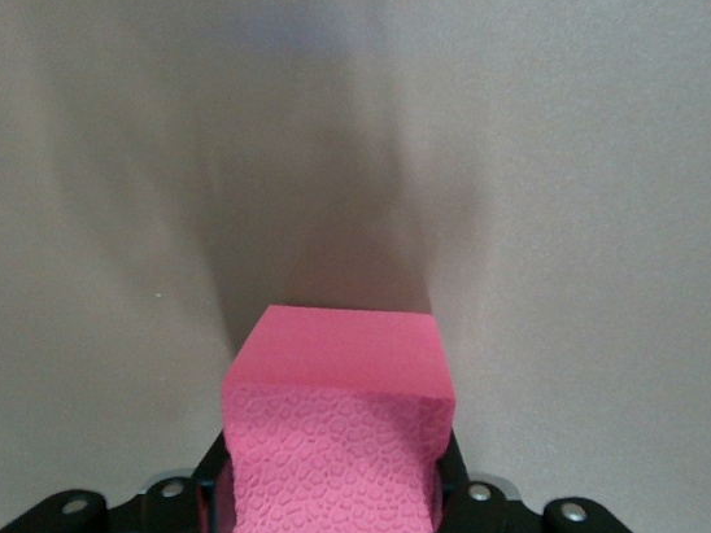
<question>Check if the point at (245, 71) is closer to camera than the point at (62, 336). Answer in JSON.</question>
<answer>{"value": true}</answer>
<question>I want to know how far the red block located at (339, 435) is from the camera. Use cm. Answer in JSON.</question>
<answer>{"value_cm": 12.6}</answer>
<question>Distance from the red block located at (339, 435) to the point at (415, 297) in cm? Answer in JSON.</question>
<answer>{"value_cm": 6.4}</answer>
